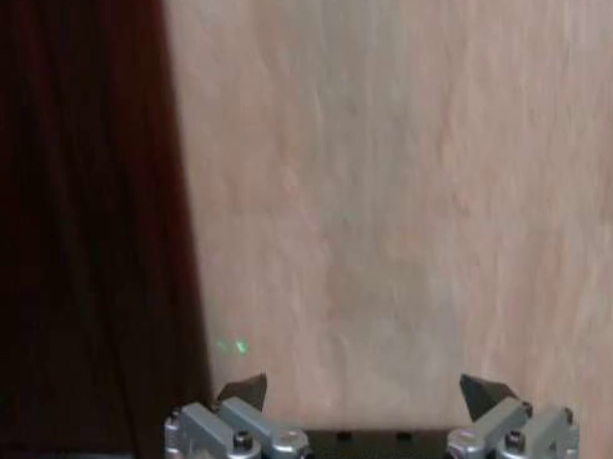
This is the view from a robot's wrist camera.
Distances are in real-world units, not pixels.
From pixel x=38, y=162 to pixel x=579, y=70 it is 53.1 centimeters.
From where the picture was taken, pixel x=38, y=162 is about 44.7 centimeters away.
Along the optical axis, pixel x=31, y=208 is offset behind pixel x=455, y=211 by 8.0 centimeters.
